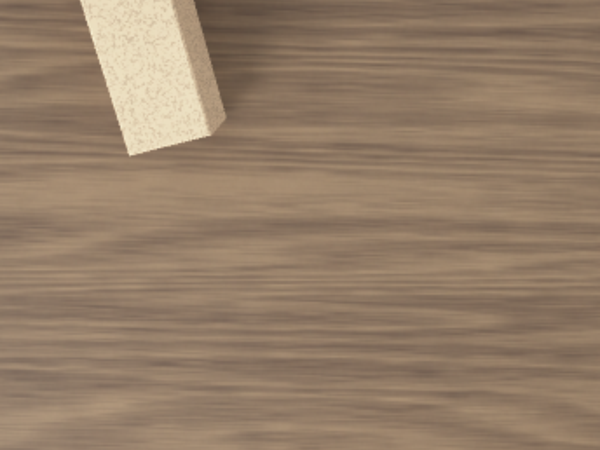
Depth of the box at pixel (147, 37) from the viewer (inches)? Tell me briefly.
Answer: 9.5 inches, roughly.
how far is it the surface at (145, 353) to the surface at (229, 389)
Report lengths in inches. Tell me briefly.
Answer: Somewhere around 1.7 inches.
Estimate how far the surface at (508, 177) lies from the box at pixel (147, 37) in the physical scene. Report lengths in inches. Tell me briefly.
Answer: Around 6.5 inches.
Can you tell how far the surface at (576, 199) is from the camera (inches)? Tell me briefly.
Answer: Close to 12.3 inches.
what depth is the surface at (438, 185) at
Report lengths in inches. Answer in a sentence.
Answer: I'd estimate 12.2 inches.
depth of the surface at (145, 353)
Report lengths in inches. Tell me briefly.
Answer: Approximately 13.0 inches.
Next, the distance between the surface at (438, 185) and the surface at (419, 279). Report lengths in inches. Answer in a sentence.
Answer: The distance is about 1.7 inches.
